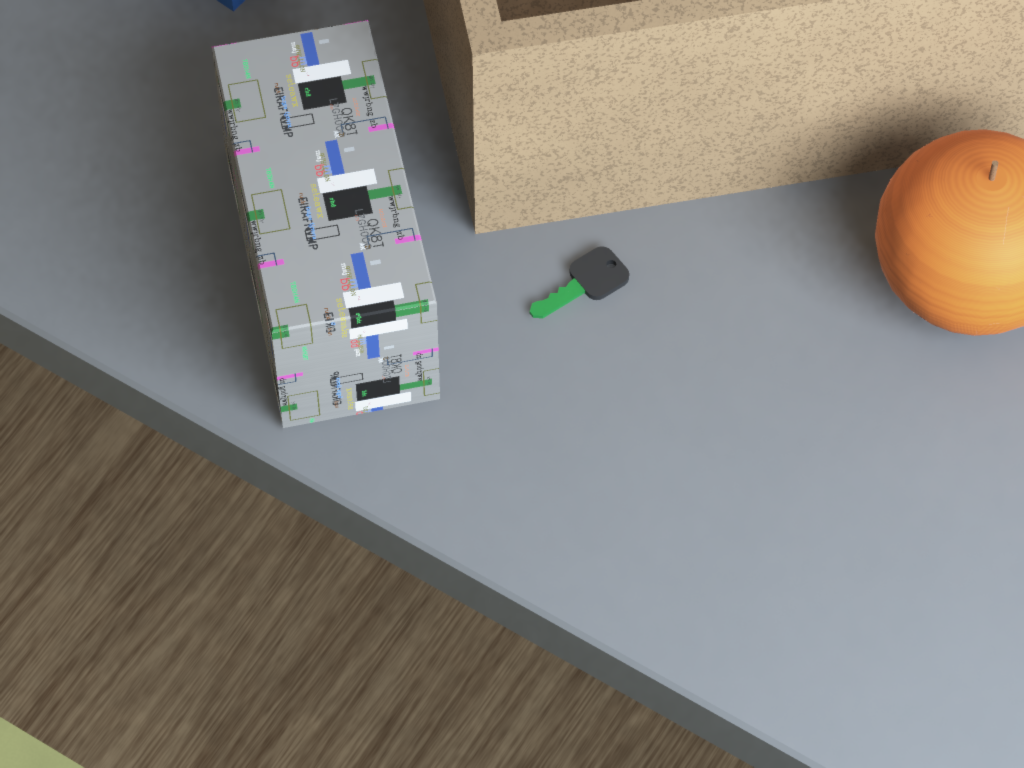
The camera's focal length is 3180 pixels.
[request] What depth would a depth sensor at the camera report for the key @ (586, 281)? (in centimetres) A rough figure will do. Say it as you would aloud.
[reply] One hundred twenty-eight centimetres
[request] What distance separates the box @ (328, 224) from the camera? (in centimetres) A rough figure will do. Say it as you would aloud.
[reply] One hundred twenty-one centimetres
[request] depth from camera for the spot at pixel (379, 693)
(in centimetres) A rough figure will do. Say it as you would aloud.
[reply] One hundred ninety centimetres
[request] What's the camera's distance to the spot at pixel (865, 21)? (in centimetres) A rough figure will do. Say it as you would aloud.
[reply] One hundred twenty-two centimetres
[request] i need the depth for the spot at pixel (301, 656)
(in centimetres) A rough figure will do. Say it as you would aloud.
[reply] One hundred ninety-one centimetres
[request] Can you tell how far the spot at pixel (578, 71) is from the camera? (in centimetres) A rough figure will do. Say it as you would aloud.
[reply] One hundred twenty-one centimetres
